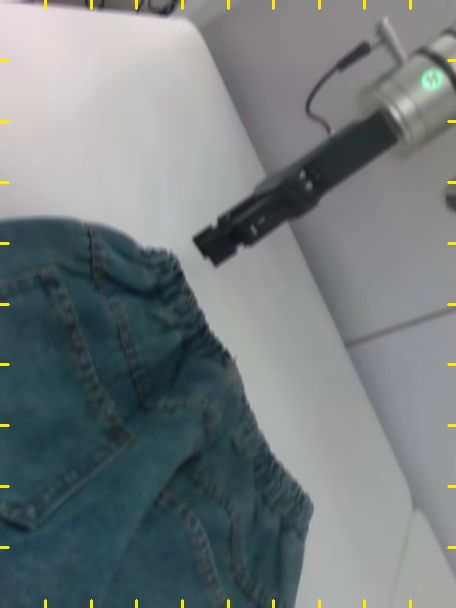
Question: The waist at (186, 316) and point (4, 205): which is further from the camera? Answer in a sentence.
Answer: Between the waist at (186, 316) and point (4, 205), the more distant from the lens is the waist at (186, 316).

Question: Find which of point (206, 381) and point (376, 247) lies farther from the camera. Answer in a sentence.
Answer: From the camera's viewpoint, the farther of point (206, 381) and point (376, 247) is point (376, 247).

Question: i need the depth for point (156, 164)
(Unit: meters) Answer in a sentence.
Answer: Point (156, 164) lies at roughly 0.62 m from the camera.

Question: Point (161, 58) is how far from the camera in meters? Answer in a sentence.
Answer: Point (161, 58) sits 0.71 m from the camera.

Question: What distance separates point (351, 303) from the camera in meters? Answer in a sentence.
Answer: Point (351, 303) lies at roughly 0.87 m from the camera.

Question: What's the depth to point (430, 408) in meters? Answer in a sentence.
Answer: Point (430, 408) sits 0.87 m from the camera.

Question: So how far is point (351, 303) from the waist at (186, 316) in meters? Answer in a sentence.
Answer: In the real scene, point (351, 303) and the waist at (186, 316) are separated by 0.37 m, point to point.

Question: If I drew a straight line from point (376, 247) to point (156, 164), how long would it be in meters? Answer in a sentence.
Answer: The direct distance between point (376, 247) and point (156, 164) works out to 0.32 m.

